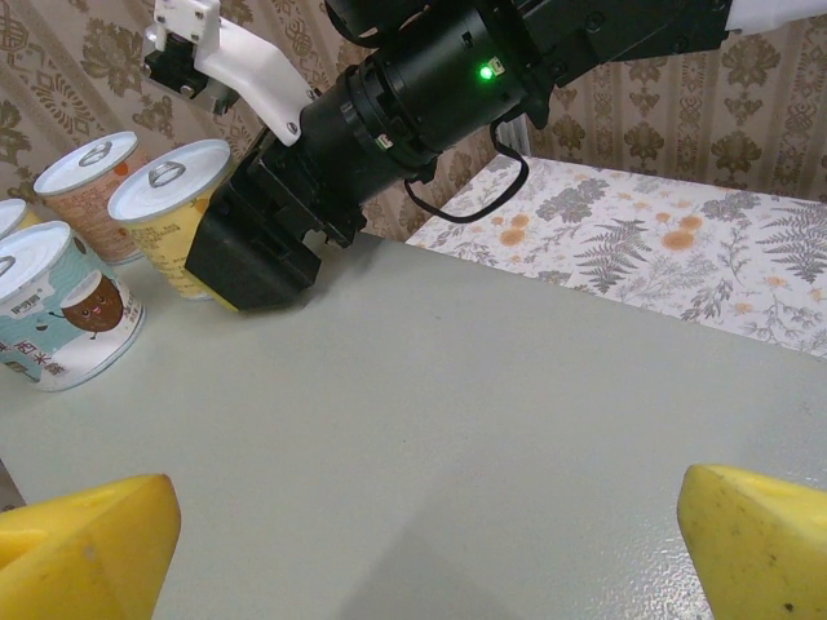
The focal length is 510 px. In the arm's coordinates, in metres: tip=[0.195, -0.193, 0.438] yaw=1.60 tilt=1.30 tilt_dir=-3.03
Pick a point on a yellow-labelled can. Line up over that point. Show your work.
Yellow-labelled can: at (162, 194)
Spot straight below the gripper: (502, 616)
Gap right in the image ~ -0.147 m
Gap up in the image ~ 0.196 m
Image right, in the arm's axes = (cos(yaw), sin(yaw)) = (cos(1.60), sin(1.60)) = (-0.029, 1.000)
Image up, in the arm's axes = (-sin(yaw), cos(yaw)) = (-1.000, -0.029)
Move = gap right * image right + gap up * image up = -0.147 * (-0.029, 1.000) + 0.196 * (-1.000, -0.029) = (-0.192, -0.153) m
Goal = tip + move = (0.195, -0.193) + (-0.192, -0.153) = (0.003, -0.346) m
Length of the move = sqrt((-0.192)**2 + (-0.153)**2) = 0.246 m
Lined up to begin with (within 0.02 m)? 0.246 >= 0.02, so no
